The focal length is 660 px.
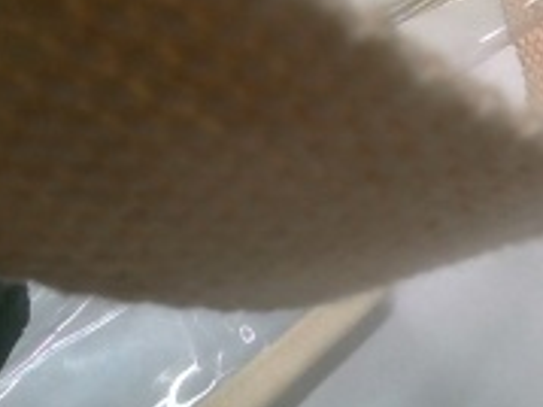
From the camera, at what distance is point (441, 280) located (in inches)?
7.13

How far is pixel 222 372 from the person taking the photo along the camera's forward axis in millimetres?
149

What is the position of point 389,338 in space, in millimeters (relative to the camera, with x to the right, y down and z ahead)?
(30, 33, 167)

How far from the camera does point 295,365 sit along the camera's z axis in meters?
0.15

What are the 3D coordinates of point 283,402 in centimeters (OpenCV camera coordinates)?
(0.3, 4.3, 14.8)

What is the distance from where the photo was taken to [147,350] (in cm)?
15.0

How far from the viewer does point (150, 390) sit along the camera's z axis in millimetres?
144

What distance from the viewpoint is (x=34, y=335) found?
148 millimetres

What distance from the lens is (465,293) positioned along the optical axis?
7.07 inches

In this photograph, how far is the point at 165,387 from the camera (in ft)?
0.48

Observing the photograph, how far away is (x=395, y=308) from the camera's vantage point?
17.3 centimetres
